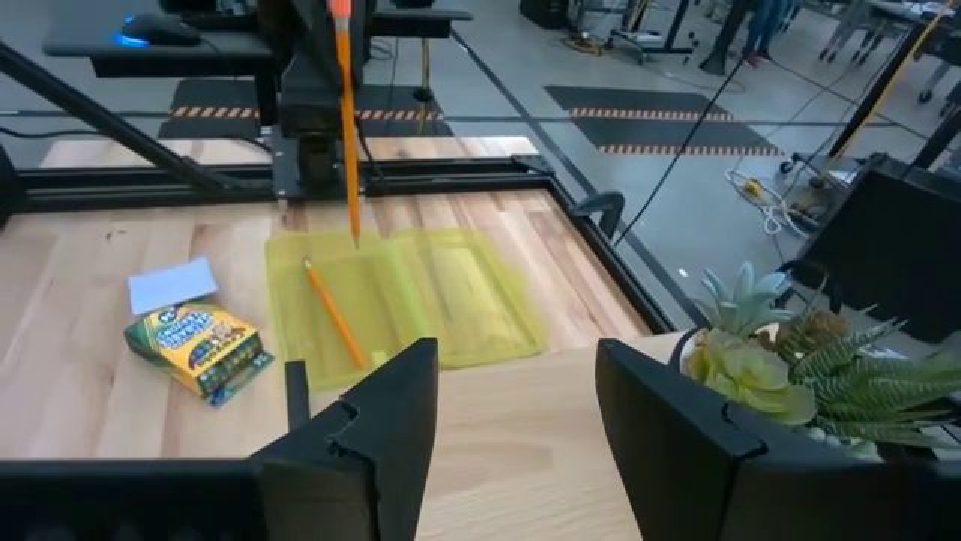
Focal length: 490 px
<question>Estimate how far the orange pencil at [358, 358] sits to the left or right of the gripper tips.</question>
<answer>left: 13.3 cm</answer>
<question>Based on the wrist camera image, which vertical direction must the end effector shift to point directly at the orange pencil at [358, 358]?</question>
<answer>down</answer>
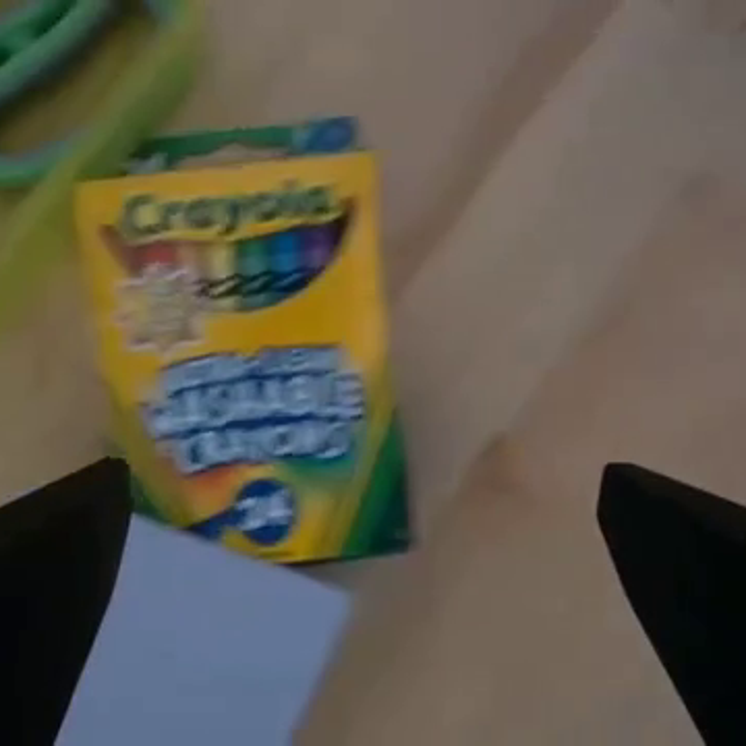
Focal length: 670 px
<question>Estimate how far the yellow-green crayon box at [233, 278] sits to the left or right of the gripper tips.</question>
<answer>left: 3.0 cm</answer>
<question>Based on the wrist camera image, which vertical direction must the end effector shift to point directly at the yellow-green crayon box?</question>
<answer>up</answer>
